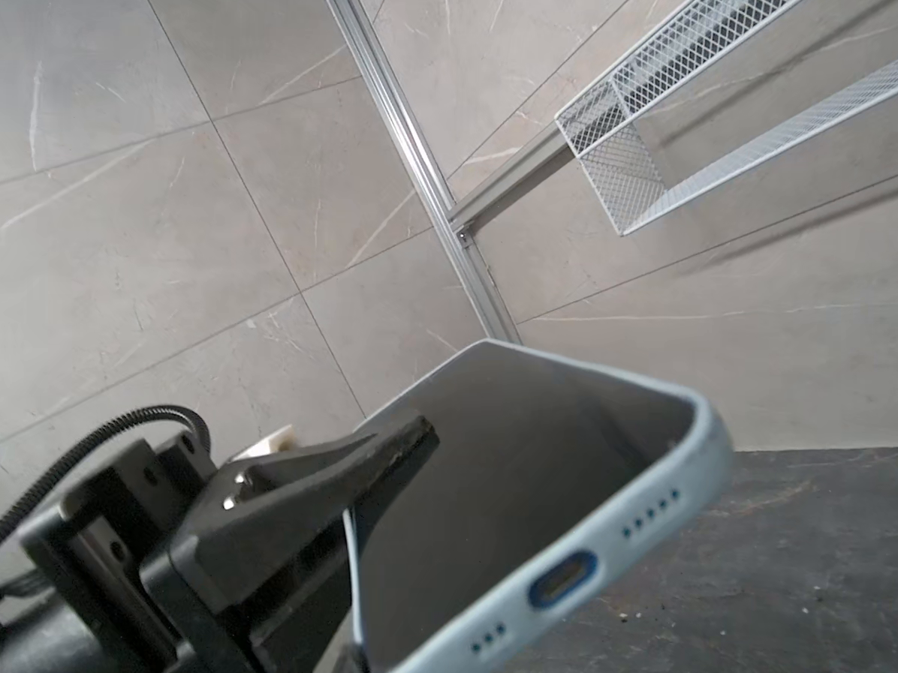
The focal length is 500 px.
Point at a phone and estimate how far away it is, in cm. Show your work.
Position in the image: (580, 457)
Edges: (353, 608), (647, 377)
Size in pixels = √((647 − 353)² + (608 − 377)²) = 374 px
Real size ≈ 7.6 cm
Distance from the camera = focal length × real size / size in pixels = 500 × 7.6 / 374 = 10.2 cm
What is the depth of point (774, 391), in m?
0.567
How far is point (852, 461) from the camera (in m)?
0.487
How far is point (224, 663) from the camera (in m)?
0.131
